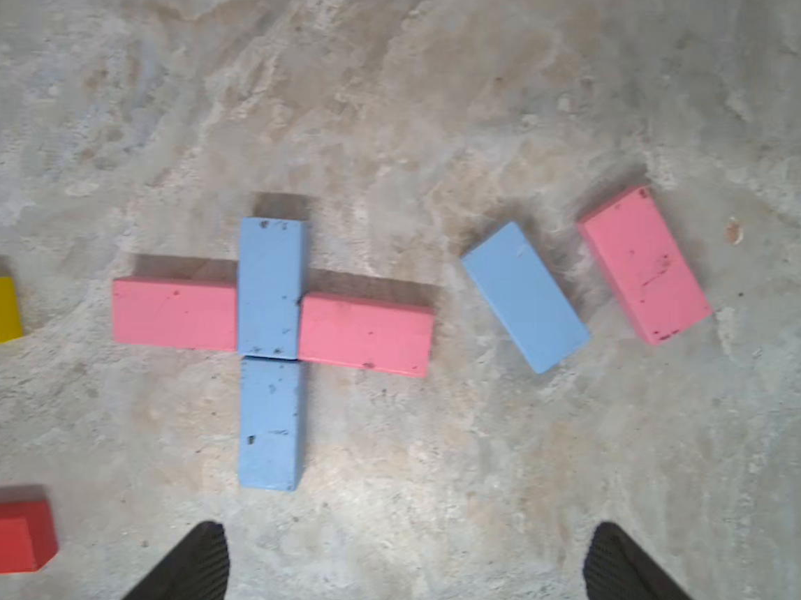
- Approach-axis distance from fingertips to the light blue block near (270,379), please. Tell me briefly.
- 11.5 centimetres forward.
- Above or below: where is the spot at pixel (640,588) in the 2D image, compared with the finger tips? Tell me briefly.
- In the 2D image, the spot at pixel (640,588) is below the finger tips.
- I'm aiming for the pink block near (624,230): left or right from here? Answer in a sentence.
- For the pink block near (624,230), it's right.
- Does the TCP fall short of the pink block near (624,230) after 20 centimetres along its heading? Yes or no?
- no
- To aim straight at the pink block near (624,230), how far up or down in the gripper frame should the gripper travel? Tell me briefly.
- 1.3 centimetres up in the wrist view.
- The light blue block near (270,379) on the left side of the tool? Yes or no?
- yes
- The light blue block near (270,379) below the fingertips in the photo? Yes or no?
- No.
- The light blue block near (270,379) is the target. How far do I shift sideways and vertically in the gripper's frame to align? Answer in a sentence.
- The gripper should go 6.4 centimetres left and 5.3 centimetres down.
